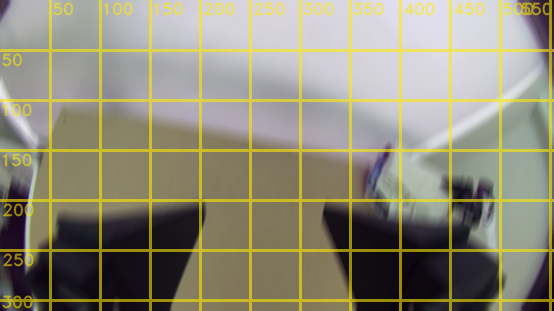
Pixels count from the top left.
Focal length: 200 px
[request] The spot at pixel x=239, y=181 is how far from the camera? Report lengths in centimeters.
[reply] 42.7
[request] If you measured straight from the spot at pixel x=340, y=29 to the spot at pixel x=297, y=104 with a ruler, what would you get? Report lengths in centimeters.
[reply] 24.6
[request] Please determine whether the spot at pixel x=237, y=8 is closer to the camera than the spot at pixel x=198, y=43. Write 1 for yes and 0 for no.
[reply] 1
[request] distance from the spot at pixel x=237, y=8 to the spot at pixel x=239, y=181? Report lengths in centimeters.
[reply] 36.4
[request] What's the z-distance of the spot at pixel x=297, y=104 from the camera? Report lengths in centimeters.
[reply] 54.6
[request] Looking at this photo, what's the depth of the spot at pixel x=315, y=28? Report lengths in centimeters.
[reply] 35.5
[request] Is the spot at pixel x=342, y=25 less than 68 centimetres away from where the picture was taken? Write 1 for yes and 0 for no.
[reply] 1
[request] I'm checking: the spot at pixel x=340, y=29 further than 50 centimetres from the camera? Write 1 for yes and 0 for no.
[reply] 0
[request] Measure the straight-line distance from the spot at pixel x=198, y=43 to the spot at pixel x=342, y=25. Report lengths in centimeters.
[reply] 31.9
